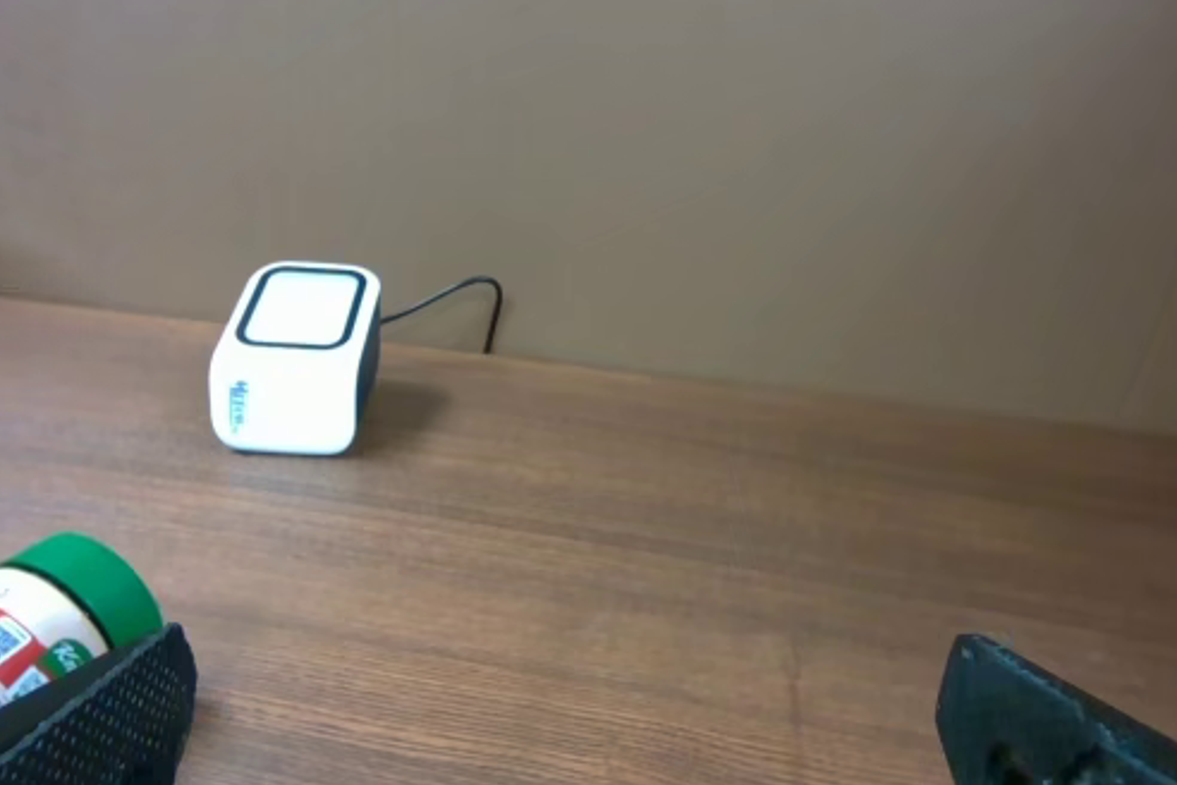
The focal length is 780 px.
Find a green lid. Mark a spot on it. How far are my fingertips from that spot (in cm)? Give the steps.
Where the fingertips would meet: pixel (564, 670), depth ≈ 9.5 cm
Green lid: pixel (72, 558), depth ≈ 28.6 cm
Ahead = object depth - fingertip depth = 28.6 - 9.5 = 19.1 cm
Right of the fingertips ≈ -18.3 cm
Down from the fingertips ≈ 3.0 cm
Distance = √(ahead² + right² + down²) = √(19.1² + (-18.3)² + 3.0²) = 26.6 cm
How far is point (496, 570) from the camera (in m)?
0.400
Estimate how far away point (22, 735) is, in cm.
6.7
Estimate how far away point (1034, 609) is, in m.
0.403
